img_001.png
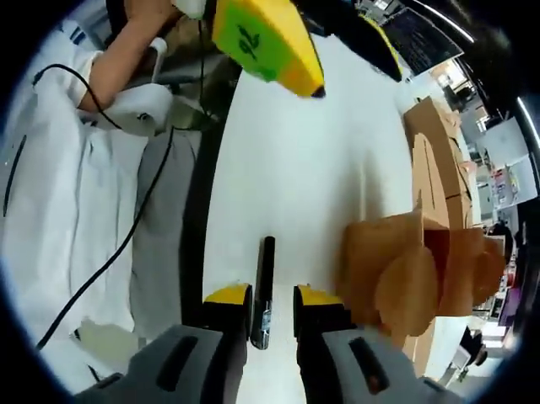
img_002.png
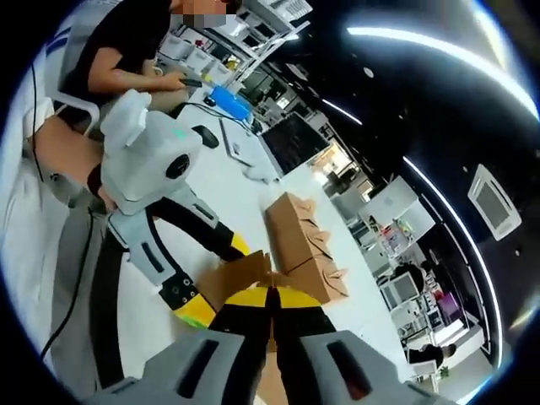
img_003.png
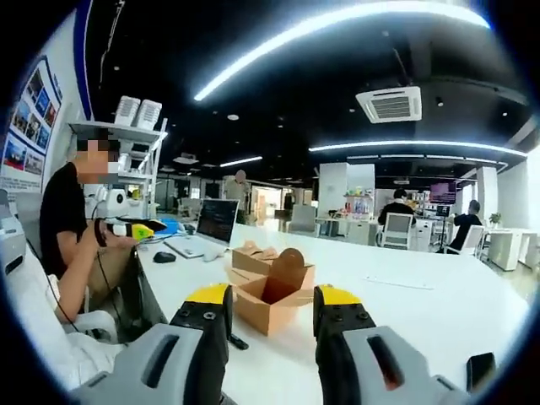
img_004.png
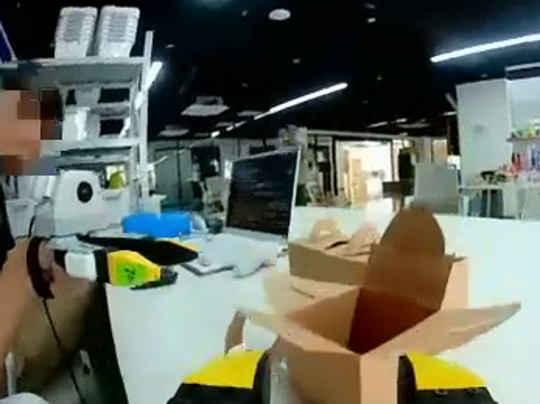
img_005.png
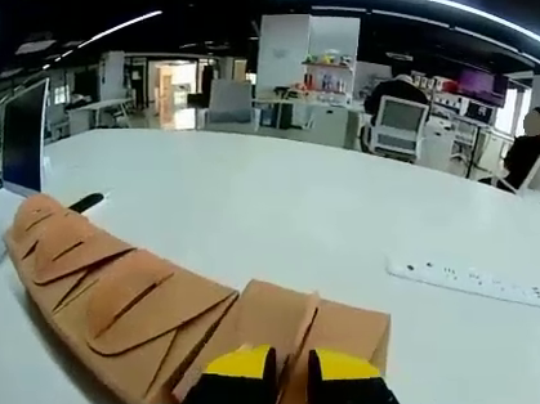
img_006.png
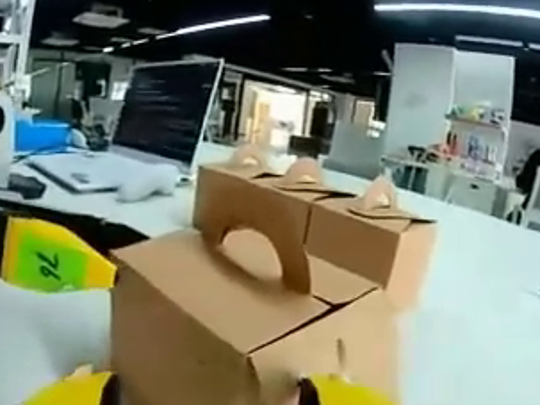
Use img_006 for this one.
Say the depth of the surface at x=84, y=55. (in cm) That's 511.0 centimeters.
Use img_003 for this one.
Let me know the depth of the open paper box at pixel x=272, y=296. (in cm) I'd estimate 38.1 centimeters.
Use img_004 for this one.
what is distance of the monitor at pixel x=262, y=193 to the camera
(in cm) Approximately 94.0 centimeters.
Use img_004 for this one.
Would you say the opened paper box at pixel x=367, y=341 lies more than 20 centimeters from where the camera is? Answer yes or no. yes
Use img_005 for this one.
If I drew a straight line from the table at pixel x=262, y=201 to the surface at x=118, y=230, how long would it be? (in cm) ~25.2 centimeters
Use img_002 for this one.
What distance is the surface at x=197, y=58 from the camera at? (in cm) I'd say 133.8 centimeters.
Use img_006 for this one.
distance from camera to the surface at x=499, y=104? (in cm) The depth is 333.9 centimeters.
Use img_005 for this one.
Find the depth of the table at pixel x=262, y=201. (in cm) Close to 47.9 centimeters.
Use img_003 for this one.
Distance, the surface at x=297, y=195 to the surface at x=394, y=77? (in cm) I'd say 451.6 centimeters.
